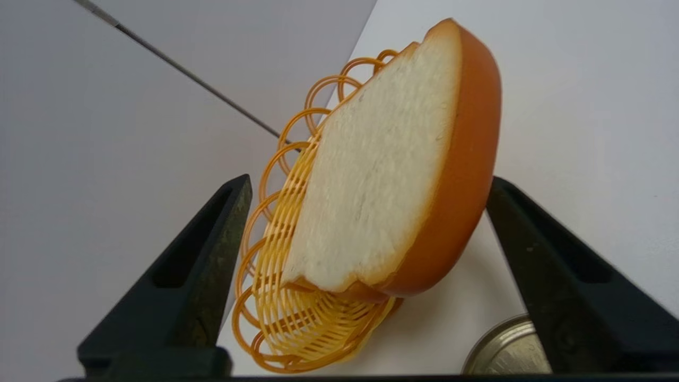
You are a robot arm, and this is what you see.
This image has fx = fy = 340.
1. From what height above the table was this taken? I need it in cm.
17.5 cm.
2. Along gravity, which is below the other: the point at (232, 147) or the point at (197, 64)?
The point at (232, 147).
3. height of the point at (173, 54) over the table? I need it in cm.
13.8 cm.
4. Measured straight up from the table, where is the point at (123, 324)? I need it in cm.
15.0 cm.
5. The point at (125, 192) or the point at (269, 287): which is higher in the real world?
The point at (125, 192).
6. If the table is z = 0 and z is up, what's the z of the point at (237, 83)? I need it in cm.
9.1 cm.
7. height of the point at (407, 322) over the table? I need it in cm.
0.0 cm.
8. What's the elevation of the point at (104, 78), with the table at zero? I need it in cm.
16.3 cm.
